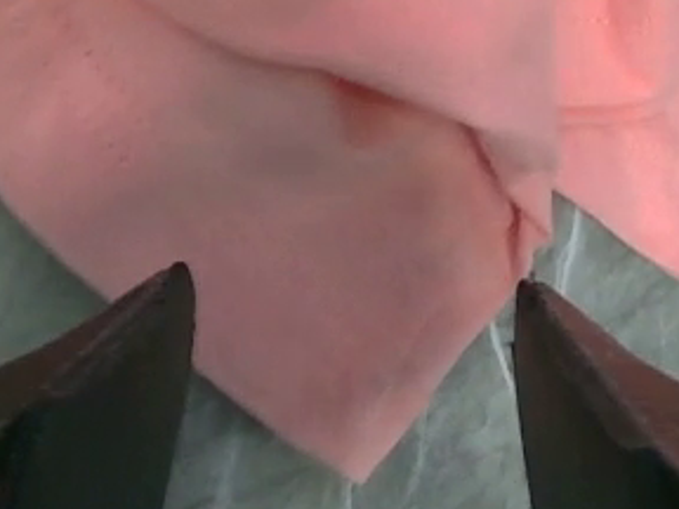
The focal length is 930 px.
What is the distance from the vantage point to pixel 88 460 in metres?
0.102

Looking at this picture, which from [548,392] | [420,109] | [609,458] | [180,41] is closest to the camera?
[609,458]

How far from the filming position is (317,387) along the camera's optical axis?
18.3 centimetres

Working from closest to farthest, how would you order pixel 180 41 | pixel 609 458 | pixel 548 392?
pixel 609 458
pixel 548 392
pixel 180 41

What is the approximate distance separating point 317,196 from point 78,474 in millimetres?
83

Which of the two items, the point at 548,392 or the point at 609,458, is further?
the point at 548,392

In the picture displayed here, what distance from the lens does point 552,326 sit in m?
0.119

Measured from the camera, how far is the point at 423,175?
0.587 ft

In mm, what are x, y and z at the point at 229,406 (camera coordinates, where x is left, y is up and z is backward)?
(21, -29, -184)

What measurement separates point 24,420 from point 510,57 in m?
0.111

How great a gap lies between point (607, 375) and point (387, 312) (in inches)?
3.41

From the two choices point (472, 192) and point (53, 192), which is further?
point (472, 192)

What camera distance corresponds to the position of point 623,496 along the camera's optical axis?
0.264ft

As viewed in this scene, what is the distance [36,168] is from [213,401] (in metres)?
0.059

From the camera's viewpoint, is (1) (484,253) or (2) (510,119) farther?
(1) (484,253)

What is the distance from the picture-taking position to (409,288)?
186 millimetres

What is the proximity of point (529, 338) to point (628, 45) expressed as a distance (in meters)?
0.091

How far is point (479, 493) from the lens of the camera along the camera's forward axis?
0.711ft

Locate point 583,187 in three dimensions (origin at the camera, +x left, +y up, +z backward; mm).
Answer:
(-56, 15, -209)

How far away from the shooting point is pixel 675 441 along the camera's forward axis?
0.083 metres

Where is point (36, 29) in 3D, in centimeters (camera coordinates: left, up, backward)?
(4.7, 3.5, -14.3)

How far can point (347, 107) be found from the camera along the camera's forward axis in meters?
0.166

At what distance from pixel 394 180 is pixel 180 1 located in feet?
0.180
